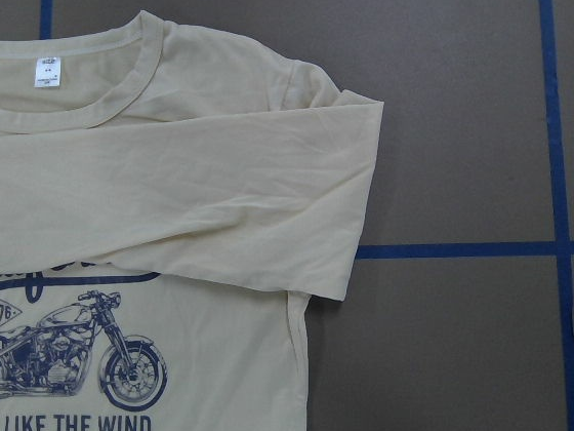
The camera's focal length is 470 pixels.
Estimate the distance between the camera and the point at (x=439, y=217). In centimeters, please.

35.0

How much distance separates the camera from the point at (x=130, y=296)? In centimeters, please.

36.5

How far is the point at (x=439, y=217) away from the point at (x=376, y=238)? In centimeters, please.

4.9

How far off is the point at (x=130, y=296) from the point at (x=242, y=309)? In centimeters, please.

8.7

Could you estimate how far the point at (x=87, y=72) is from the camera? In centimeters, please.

38.3

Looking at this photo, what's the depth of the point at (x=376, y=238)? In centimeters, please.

35.3

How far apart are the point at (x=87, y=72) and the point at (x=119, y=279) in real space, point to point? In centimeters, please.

16.9

